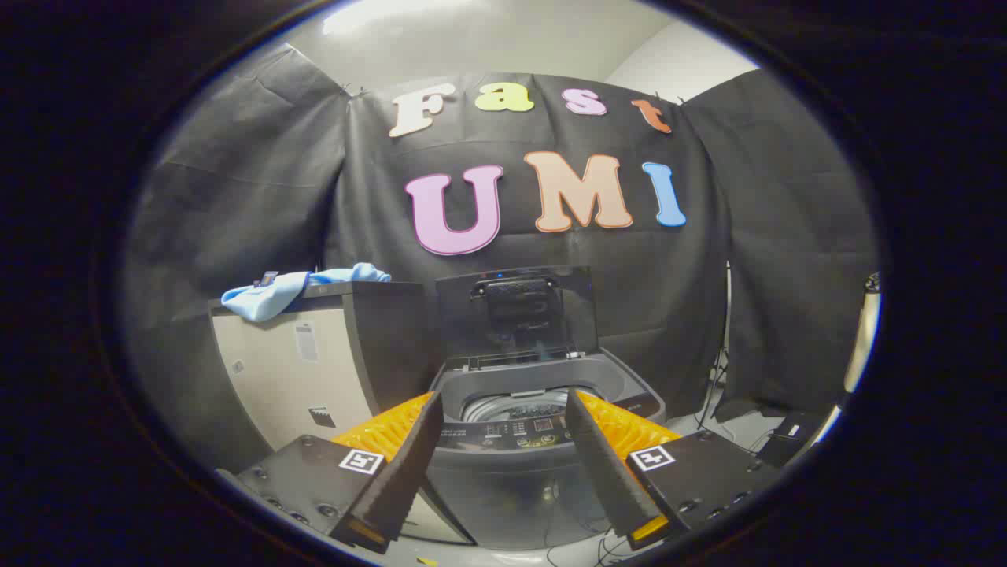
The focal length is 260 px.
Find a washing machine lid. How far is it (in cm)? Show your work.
Pixel: (519, 309)
Edges: (440, 324), (594, 307)
Size in the image = √((594 - 440)² + (324 - 307)²) = 155 px
True size ≈ 34.3 cm
Distance = focal length · true size / size in the image = 260 · 34.3 / 155 = 57.5 cm
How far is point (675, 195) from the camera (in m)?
0.75
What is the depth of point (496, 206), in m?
0.72
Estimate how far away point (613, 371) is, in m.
0.46
